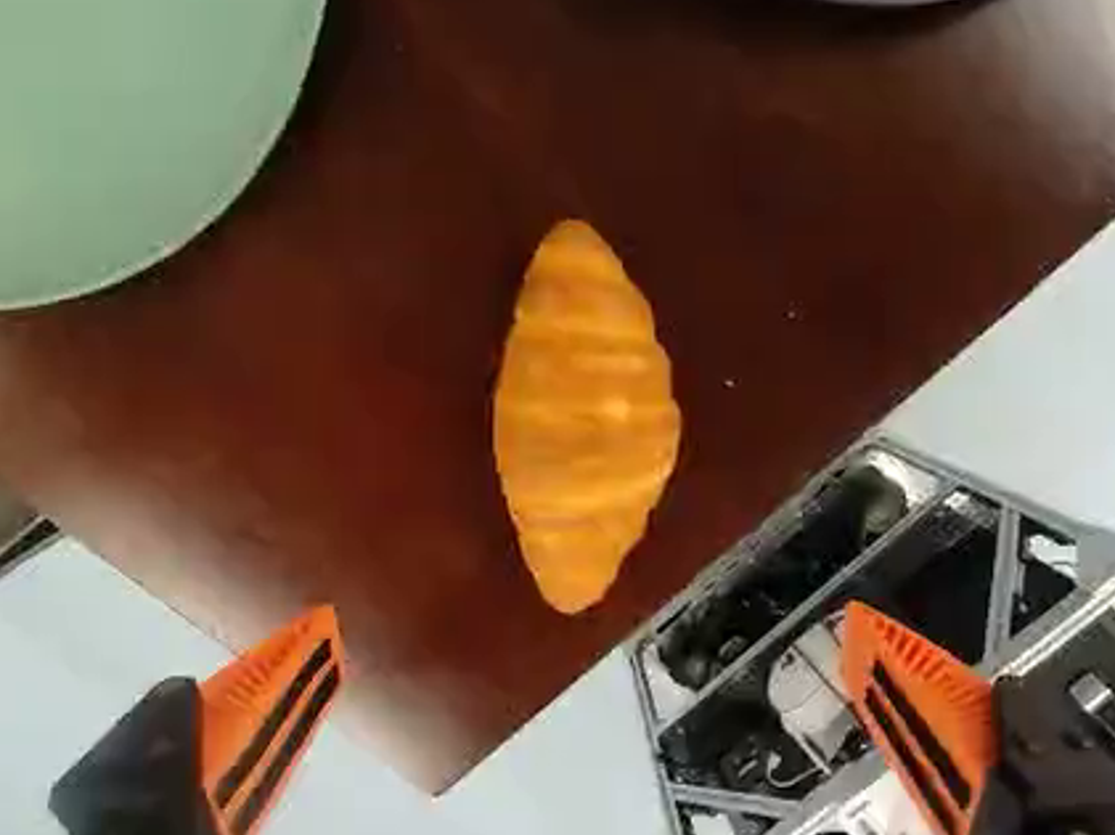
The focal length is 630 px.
the golden croissant at pixel (586, 414) overall length: 14.1 centimetres
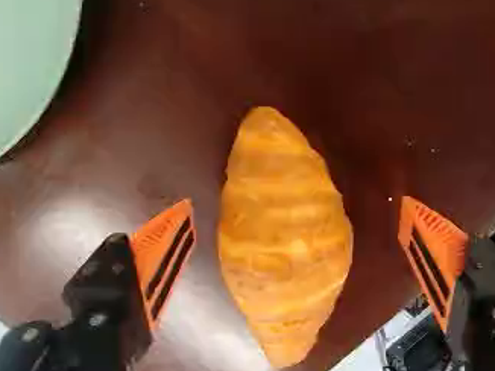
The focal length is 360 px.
the croissant at pixel (284, 225) overall length: 12.7 centimetres
